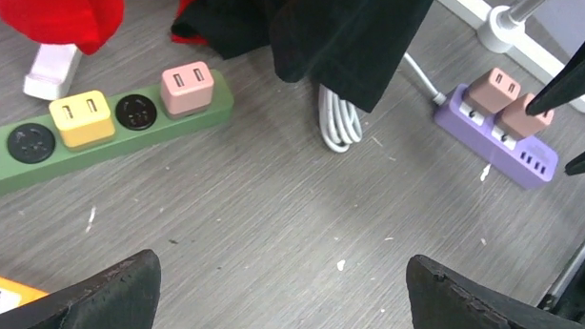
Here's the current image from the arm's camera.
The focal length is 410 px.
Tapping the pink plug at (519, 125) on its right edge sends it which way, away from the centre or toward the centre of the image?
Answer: toward the centre
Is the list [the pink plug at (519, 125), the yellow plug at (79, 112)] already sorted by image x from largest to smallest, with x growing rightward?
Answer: yes
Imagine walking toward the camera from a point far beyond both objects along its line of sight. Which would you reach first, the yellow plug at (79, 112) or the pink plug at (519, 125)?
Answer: the pink plug
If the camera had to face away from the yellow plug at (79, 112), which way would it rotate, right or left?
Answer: right
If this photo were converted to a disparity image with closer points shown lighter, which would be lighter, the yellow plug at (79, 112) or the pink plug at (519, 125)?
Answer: the yellow plug
